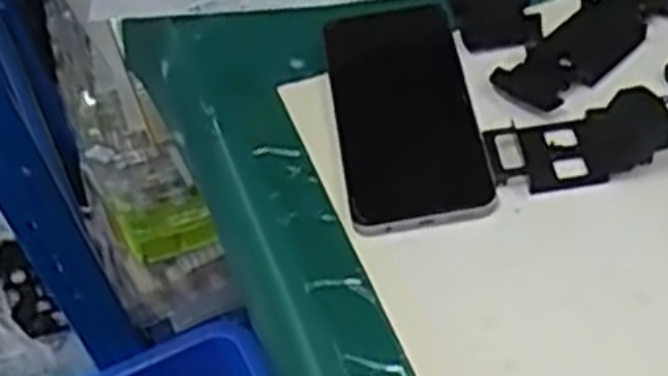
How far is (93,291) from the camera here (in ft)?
3.175

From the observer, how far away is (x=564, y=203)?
0.495 m

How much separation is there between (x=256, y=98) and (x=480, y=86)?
12.7 centimetres

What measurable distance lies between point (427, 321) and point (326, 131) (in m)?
0.133

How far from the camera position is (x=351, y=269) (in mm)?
484

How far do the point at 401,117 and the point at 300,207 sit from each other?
7.3cm

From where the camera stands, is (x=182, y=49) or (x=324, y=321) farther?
(x=182, y=49)

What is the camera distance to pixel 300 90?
57.0cm

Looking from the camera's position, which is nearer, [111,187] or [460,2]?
[460,2]

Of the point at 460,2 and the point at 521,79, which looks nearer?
the point at 521,79

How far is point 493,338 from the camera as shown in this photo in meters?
0.448

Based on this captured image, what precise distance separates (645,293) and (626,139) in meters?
0.091

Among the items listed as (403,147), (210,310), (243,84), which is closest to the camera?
(403,147)

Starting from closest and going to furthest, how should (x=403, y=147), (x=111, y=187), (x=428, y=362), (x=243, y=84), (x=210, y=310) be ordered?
(x=428, y=362)
(x=403, y=147)
(x=243, y=84)
(x=111, y=187)
(x=210, y=310)

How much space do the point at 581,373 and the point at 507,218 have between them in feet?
0.307

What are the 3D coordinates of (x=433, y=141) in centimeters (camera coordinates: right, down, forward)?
(5.2, -2.4, 51.5)

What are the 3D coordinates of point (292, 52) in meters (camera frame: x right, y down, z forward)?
(-0.023, -0.078, 0.591)

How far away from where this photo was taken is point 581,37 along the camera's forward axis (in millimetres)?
563

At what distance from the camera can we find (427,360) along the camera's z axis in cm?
43.8

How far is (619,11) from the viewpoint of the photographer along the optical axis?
57.1 cm

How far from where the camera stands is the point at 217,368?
1.004 metres

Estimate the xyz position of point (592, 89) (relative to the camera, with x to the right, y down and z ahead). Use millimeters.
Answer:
(143, -55, 536)

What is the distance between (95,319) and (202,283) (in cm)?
11.3
